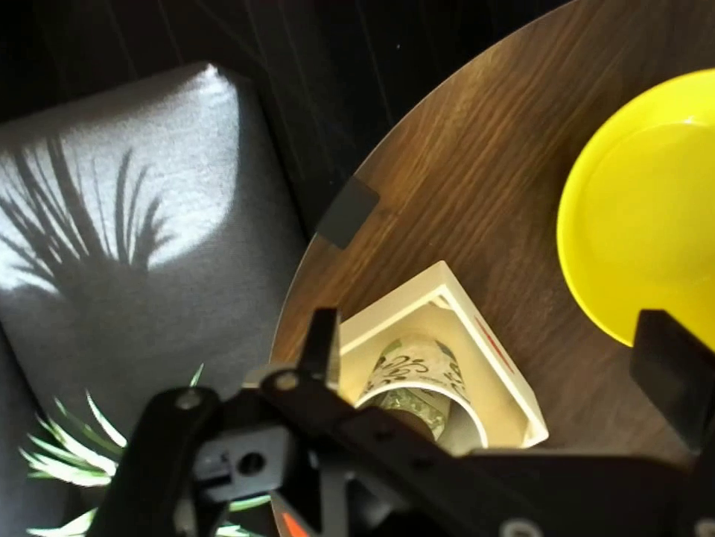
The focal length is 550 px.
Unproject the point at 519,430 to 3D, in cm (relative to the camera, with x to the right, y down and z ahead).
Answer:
(11.3, 11.4, 37.7)

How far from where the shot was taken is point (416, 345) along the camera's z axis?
381mm

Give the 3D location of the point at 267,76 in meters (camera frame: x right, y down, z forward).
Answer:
(-0.227, -0.488, 1.404)

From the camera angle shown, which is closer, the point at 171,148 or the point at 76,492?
the point at 171,148

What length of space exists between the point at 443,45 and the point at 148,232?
0.801 meters

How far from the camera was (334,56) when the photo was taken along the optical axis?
1.360 meters

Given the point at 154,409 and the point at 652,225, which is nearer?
the point at 154,409

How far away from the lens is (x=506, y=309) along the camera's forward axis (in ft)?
1.350

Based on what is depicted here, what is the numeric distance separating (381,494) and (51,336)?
1.311 meters

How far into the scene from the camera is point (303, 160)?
1444 millimetres

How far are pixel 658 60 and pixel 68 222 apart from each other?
1.103 meters

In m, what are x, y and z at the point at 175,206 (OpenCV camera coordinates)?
(-0.359, -0.123, 1.098)

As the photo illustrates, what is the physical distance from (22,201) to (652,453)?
3.915ft

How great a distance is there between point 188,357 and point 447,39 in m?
0.941

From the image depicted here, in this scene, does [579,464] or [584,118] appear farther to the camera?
[584,118]

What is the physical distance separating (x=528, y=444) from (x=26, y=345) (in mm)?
1198

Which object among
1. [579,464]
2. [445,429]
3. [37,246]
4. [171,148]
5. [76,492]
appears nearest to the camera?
[579,464]

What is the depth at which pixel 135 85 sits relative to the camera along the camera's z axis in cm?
111.0

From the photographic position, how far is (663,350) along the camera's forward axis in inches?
5.47

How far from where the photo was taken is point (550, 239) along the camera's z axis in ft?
1.288

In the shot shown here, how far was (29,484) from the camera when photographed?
1187mm

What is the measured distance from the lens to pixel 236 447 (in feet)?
0.366

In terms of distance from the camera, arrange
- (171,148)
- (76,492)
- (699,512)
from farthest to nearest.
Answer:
1. (76,492)
2. (171,148)
3. (699,512)
